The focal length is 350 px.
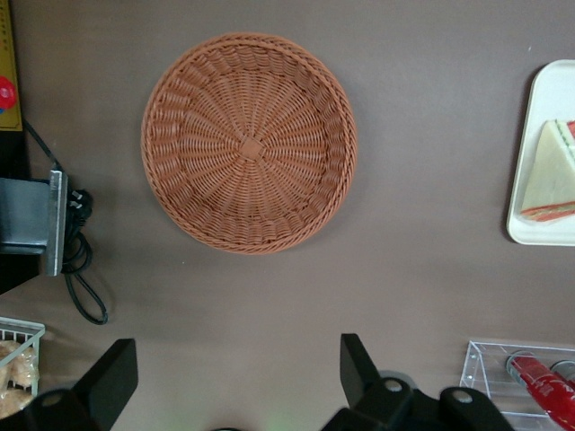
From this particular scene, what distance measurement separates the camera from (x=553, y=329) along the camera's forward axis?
0.578m

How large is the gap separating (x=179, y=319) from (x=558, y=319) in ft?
2.078

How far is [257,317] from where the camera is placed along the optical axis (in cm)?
58.7

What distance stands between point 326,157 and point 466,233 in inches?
10.03

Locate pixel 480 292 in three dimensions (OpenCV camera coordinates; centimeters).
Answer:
(31.1, 11.8, 56.7)

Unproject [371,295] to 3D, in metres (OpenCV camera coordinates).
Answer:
(0.134, 0.125, 0.573)

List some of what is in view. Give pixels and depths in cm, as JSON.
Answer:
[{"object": "cream tray", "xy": [519, 230], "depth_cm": 53.8}, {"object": "sandwich", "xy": [550, 175], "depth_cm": 50.4}, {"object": "reddish-brown wicker basket", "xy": [250, 142], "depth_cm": 50.8}]

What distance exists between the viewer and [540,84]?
49.1cm

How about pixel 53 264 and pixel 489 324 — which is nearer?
pixel 53 264

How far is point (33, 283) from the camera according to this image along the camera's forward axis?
1.914ft

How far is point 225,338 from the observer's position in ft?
1.962

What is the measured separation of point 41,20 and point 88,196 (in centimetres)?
25.1

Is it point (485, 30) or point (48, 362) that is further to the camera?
point (48, 362)

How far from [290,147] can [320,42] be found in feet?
0.496

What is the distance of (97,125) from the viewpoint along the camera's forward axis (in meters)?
0.520

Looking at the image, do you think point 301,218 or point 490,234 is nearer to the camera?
point 301,218

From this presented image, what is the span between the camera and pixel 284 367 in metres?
0.608

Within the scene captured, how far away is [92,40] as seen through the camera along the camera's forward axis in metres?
0.493
